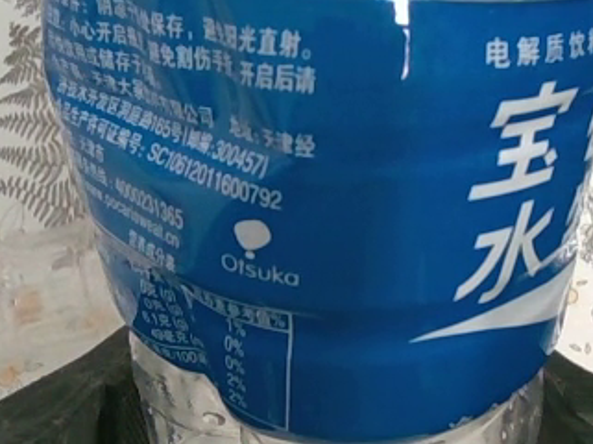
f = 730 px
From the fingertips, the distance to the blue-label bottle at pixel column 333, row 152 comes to 9 centimeters.
